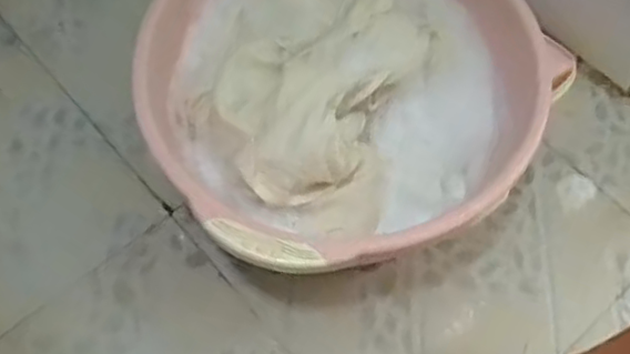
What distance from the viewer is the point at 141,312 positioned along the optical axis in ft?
1.840

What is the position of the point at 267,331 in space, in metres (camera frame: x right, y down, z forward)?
(-0.038, 0.123, 0.558)

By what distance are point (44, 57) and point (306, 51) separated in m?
0.285

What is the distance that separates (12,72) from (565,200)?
20.88 inches

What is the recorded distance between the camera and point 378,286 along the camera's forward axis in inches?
22.60

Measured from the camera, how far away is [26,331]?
54.8 cm

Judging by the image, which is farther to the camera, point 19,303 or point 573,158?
point 573,158

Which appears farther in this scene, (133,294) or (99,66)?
(99,66)

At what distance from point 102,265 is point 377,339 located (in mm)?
233

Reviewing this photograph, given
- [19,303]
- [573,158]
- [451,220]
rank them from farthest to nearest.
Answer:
[573,158], [19,303], [451,220]

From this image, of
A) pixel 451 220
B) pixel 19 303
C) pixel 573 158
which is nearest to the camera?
pixel 451 220

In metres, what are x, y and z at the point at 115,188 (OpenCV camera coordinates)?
(-0.174, 0.010, 0.612)

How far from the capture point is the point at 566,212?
2.005 feet

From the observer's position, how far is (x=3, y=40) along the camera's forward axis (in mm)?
690

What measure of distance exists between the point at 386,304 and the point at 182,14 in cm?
28.4

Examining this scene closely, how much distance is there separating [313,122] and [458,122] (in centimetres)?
14.5

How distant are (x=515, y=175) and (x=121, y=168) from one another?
0.346 metres

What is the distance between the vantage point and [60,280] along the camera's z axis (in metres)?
0.567

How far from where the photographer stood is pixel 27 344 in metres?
0.544

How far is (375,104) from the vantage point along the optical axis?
22.46 inches

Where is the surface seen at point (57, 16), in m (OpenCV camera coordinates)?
(-0.259, -0.162, 0.704)

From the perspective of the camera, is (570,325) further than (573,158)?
No

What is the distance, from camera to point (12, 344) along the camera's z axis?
0.544 meters
